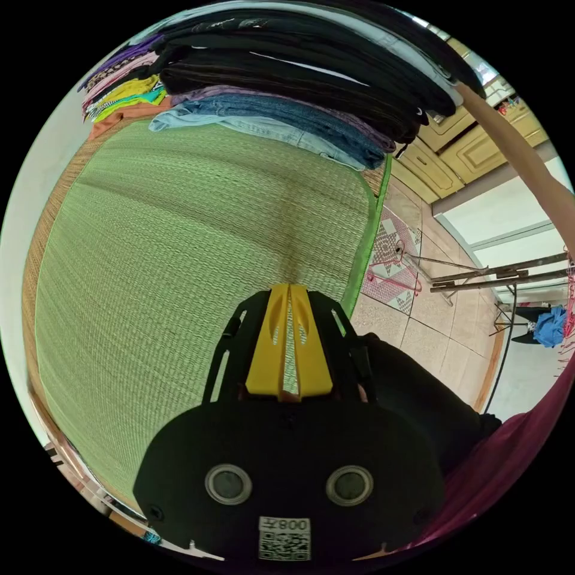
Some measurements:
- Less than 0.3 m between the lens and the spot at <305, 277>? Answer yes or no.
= Yes.
